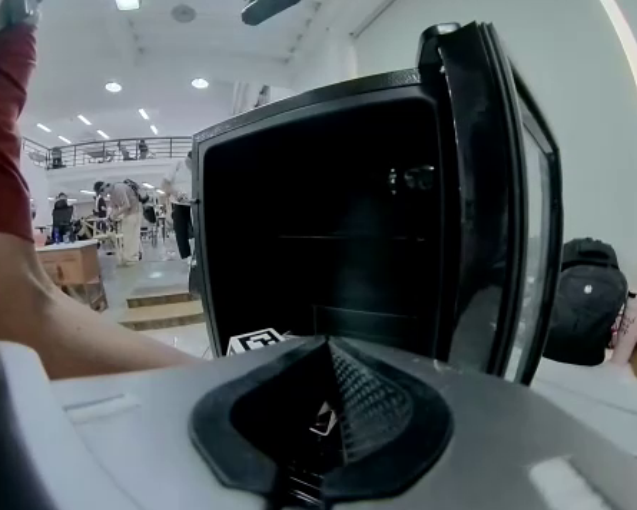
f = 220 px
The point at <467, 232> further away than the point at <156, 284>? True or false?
false

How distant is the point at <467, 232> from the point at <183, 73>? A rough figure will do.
about 314cm

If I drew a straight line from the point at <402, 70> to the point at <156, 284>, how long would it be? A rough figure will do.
about 290cm

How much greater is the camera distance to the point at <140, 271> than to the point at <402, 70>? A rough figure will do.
about 246cm

